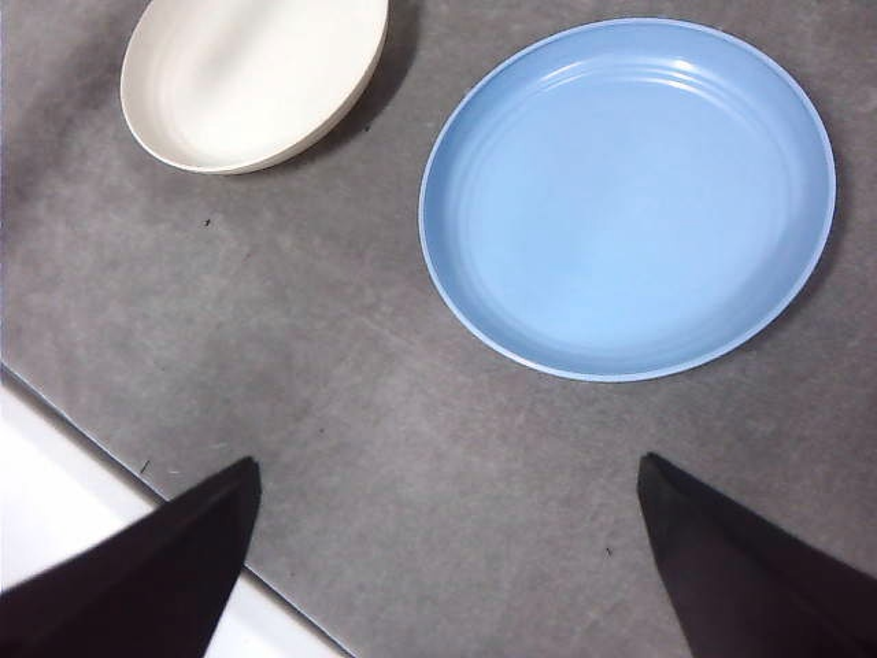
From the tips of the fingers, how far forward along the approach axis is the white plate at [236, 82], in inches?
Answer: Moving straight along its axis, the tool tip reaches the level of the white plate at [236, 82] after 14.2 in.
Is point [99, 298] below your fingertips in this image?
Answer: Nope.
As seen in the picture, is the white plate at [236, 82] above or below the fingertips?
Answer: The white plate at [236, 82] appears above the fingertips in the picture.
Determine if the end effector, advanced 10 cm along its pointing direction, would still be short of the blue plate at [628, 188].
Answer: Yep
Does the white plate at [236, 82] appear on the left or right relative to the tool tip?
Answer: For alignment with the white plate at [236, 82], the direction of travel is left.
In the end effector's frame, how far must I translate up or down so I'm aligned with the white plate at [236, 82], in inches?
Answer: For the arm to point straight at the white plate at [236, 82], its up/down shift in gripper coordinates is 2.9 in up.
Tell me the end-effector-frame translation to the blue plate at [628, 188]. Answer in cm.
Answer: Measured from the fingertips in the gripper frame, the blue plate at [628, 188] lies 9.4 cm right, 2.2 cm up and 22.8 cm forward.
